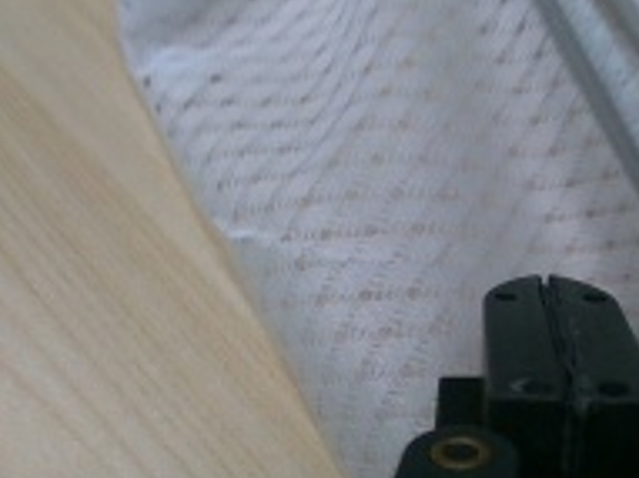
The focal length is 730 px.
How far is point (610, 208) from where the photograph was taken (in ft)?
0.407

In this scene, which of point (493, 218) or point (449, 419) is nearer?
point (449, 419)

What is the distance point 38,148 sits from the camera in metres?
0.156

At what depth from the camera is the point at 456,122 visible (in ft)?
0.445

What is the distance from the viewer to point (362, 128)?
139mm

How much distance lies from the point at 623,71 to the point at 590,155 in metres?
0.017

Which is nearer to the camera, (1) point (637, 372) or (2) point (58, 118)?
(1) point (637, 372)

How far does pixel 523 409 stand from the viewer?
7.1cm

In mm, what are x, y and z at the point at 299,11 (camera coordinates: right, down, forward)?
(-3, -46, 153)

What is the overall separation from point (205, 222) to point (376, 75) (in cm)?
4.2

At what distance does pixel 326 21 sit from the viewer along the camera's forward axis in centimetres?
15.0

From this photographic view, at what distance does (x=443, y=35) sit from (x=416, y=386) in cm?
6.8

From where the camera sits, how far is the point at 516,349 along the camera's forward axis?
80 millimetres

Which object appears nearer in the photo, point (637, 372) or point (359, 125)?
point (637, 372)

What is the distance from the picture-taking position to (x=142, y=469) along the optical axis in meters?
0.125

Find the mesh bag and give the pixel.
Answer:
[466,132]

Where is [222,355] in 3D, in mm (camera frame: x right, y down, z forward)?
(-16, 20, 130)

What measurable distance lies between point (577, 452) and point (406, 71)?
0.296 feet
